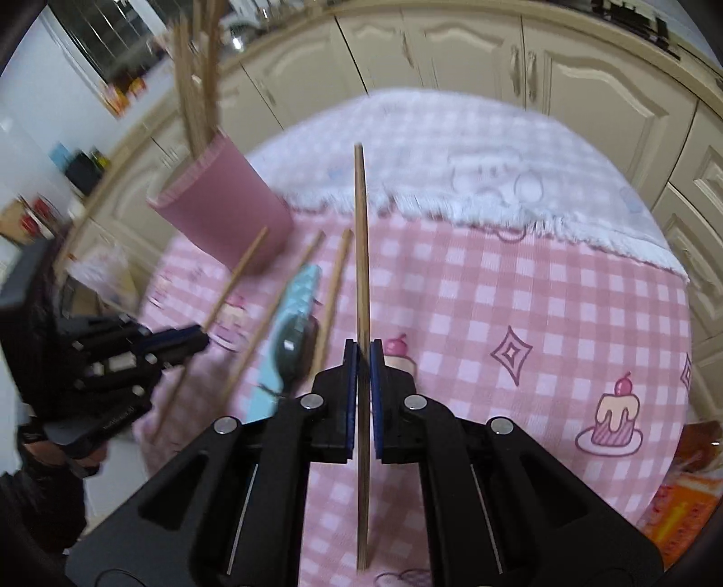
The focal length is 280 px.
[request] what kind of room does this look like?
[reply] a kitchen with cream cabinets
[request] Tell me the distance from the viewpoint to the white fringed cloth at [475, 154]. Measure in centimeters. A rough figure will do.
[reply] 21
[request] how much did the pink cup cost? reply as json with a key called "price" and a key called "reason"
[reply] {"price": null, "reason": "can't tell the price from a photo"}
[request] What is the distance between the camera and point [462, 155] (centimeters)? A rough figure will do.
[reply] 22
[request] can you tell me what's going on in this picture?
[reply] a black gripper is holding a thin wooden stick upright over a table with a pink checkered cloth, with more sticks, a light blue item and a pink cup nearby and another gripper off to the left.
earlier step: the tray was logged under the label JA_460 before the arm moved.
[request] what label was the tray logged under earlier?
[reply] it was logged under the label JA_460.
